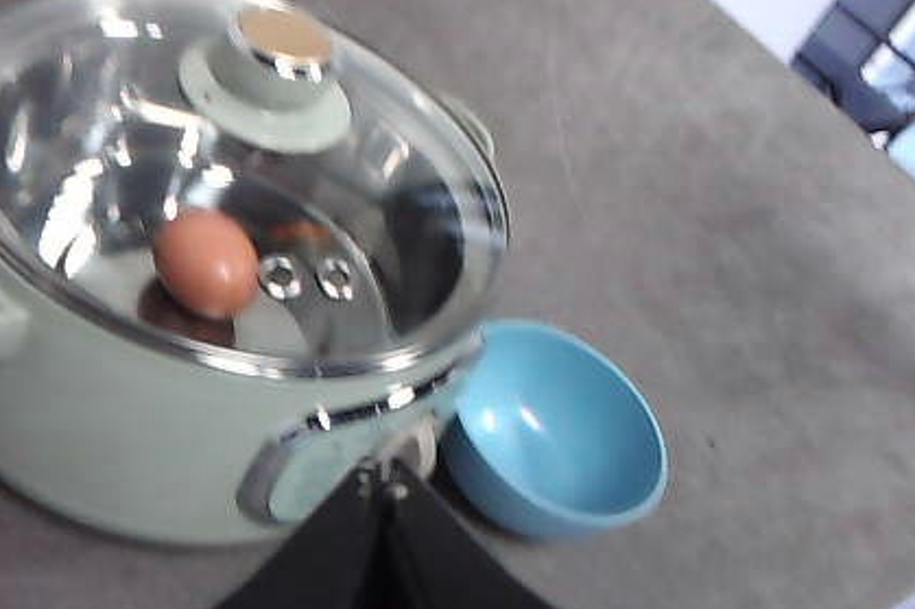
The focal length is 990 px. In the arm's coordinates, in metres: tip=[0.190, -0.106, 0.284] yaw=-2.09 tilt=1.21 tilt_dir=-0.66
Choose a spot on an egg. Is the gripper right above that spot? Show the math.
Egg: at (206, 265)
Spot straight below the gripper: below the image
Error right in the image ≈ -0.012 m
Error up in the image ≈ 0.253 m
Image right, in the arm's axes = (cos(yaw), sin(yaw)) = (cos(-2.09), sin(-2.09)) = (-0.496, -0.868)
Image up, in the arm's axes = (-sin(yaw), cos(yaw)) = (0.868, -0.496)
Move = error right × image right + error up × image up = -0.012 × (-0.496, -0.868) + 0.253 × (0.868, -0.496) = (0.226, -0.115) m
Goal = tip + move = (0.190, -0.106) + (0.226, -0.115) = (0.416, -0.221) m
Distance to move = √(0.226² + (-0.115)²) = 0.254 m
Lined up (within 0.02 m)? 0.254 ≥ 0.02, so no
